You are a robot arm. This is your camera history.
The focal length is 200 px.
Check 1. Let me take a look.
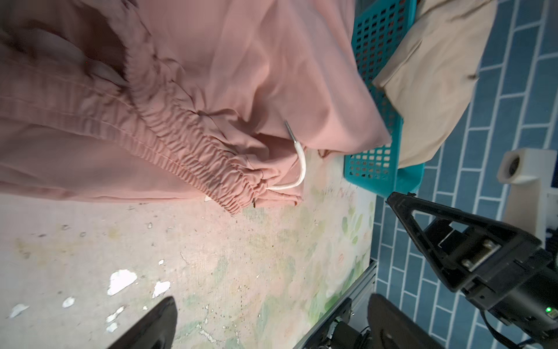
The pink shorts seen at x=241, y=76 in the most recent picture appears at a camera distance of 17.8 centimeters.
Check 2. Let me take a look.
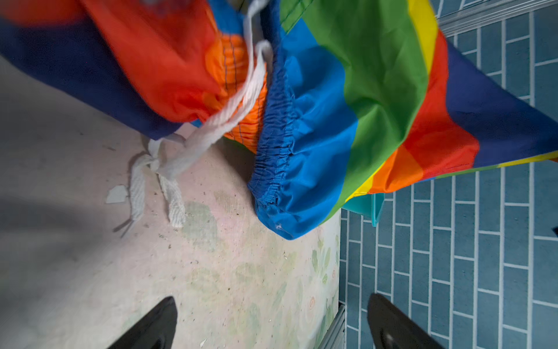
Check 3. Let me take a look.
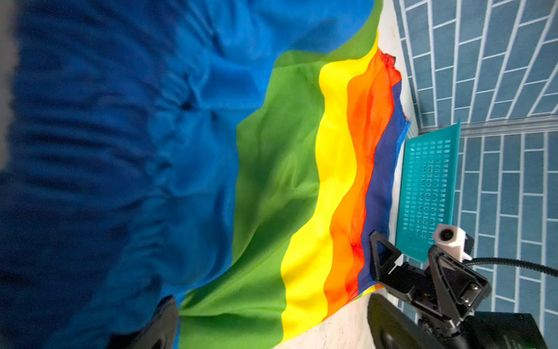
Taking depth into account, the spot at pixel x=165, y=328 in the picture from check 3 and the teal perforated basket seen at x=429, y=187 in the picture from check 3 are 58.2 centimeters apart.
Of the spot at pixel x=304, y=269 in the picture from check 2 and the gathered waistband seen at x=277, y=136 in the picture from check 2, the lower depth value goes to the gathered waistband seen at x=277, y=136 in the picture from check 2.
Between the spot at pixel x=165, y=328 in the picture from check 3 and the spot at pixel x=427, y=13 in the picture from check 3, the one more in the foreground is the spot at pixel x=165, y=328 in the picture from check 3.
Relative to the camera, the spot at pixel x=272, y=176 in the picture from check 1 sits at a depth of 19.5 centimeters.
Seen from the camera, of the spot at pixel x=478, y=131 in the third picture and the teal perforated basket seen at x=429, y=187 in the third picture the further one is the spot at pixel x=478, y=131 in the third picture.
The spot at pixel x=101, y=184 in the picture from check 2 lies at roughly 11.4 centimeters from the camera.
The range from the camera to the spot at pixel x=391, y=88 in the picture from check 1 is 28.6 centimeters.
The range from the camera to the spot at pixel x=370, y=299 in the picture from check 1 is 8.9 centimeters.
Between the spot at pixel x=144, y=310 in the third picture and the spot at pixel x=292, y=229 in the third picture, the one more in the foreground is the spot at pixel x=144, y=310 in the third picture.
